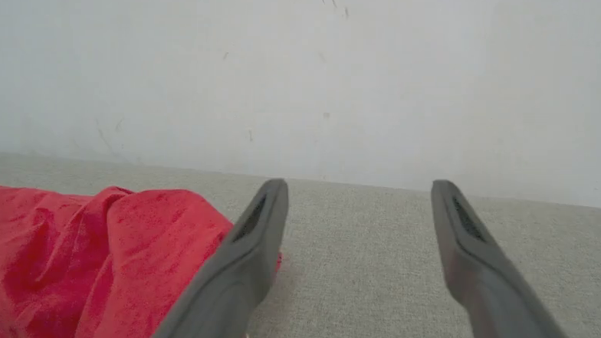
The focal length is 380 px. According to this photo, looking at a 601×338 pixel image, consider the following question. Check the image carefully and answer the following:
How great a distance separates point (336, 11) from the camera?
0.500 m

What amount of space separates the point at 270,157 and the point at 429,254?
362 mm

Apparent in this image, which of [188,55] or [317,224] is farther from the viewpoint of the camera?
[188,55]

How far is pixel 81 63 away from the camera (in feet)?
2.093

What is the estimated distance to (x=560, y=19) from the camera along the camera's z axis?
0.430 metres

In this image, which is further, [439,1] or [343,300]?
[439,1]

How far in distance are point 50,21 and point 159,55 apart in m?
0.177

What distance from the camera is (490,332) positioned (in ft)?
0.212

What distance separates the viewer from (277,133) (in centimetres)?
61.4

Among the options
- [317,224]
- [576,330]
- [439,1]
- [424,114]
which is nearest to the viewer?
[576,330]

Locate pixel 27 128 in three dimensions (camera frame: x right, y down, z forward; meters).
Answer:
(-0.476, -0.073, 0.731)

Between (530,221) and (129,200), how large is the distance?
0.381 metres

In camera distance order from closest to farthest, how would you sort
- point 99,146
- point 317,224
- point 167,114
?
1. point 317,224
2. point 167,114
3. point 99,146

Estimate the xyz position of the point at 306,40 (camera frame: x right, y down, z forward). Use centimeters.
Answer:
(0.8, -18.2, 53.0)

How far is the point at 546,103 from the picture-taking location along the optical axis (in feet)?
1.590

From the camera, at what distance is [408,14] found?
1.566 ft

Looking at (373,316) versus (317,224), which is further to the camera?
(317,224)

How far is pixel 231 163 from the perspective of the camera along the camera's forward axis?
2.171 ft

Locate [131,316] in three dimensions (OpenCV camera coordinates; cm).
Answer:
(-7.9, 7.0, 19.8)

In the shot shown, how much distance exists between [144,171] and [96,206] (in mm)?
254

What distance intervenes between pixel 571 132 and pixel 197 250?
0.531 m

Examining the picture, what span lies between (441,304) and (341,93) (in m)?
0.353

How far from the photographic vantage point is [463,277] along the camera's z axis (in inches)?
3.09
